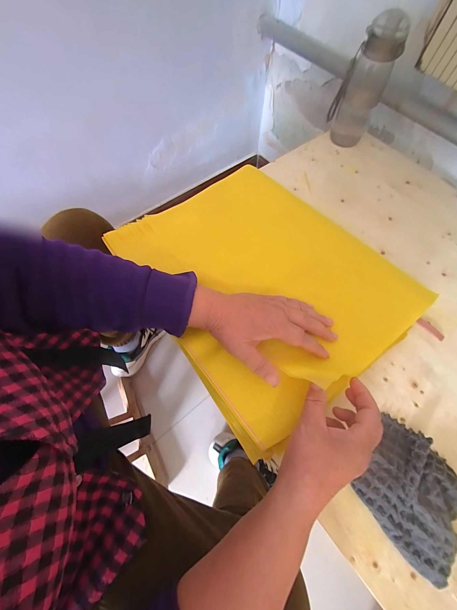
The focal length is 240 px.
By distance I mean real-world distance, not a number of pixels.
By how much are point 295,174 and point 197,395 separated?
2.061 ft

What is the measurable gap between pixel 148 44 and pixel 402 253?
2.105 feet

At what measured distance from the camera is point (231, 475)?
46.0 cm

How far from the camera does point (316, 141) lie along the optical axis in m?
0.571

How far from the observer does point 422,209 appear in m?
0.473

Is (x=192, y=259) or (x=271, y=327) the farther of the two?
(x=192, y=259)

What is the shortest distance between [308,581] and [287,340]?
0.725 metres

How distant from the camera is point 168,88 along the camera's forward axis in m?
0.619

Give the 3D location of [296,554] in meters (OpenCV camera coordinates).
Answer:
(0.054, 0.198, 0.185)

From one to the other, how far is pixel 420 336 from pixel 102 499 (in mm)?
480

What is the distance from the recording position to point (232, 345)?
0.258 m

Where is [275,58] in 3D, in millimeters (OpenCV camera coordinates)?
(146, -745, 733)

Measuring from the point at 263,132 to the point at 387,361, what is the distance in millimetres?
962

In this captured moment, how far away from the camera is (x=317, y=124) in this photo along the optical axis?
76.1cm

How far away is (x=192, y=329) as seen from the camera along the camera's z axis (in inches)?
12.11

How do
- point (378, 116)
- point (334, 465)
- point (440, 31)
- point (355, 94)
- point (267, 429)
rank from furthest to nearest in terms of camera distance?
point (378, 116), point (355, 94), point (440, 31), point (267, 429), point (334, 465)

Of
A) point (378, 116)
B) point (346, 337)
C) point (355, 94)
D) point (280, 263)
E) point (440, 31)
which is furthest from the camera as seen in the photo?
point (378, 116)

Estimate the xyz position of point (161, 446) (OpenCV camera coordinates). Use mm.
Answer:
(-185, 396, 669)

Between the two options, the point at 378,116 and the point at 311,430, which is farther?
the point at 378,116

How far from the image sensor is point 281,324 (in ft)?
0.878

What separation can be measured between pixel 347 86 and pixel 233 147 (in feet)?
1.555

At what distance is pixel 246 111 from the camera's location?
84.5 centimetres

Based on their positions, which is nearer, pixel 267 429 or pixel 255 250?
pixel 267 429
